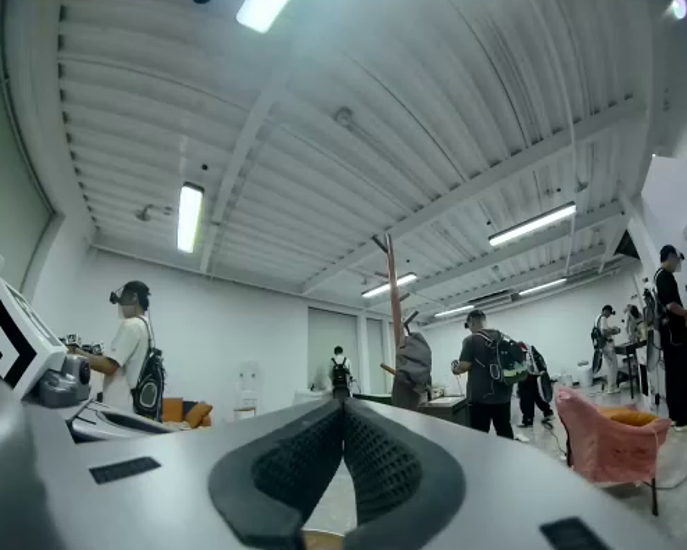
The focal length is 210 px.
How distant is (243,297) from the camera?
4.018 meters

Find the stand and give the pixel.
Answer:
(392, 302)

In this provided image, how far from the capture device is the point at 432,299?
5689mm

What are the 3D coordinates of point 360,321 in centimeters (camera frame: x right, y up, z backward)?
(46.3, -128.3, -570.9)

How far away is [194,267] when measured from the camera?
341.7cm

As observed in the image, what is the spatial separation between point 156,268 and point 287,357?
3.108m

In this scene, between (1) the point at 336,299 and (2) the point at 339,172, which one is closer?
(2) the point at 339,172

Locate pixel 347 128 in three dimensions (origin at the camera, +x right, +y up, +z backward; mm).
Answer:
(37, 1329, -1735)

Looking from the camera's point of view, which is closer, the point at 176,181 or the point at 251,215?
the point at 176,181

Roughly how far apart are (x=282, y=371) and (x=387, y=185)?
381.6cm

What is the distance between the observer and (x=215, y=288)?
3739mm

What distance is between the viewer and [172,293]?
3.194m

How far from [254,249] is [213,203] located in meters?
1.131

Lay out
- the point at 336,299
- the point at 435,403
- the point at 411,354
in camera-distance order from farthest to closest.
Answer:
the point at 336,299 > the point at 435,403 > the point at 411,354

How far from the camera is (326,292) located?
202.79 inches

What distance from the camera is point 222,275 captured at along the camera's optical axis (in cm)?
371.7

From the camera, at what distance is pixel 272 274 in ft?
13.978

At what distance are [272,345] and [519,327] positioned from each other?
6138mm
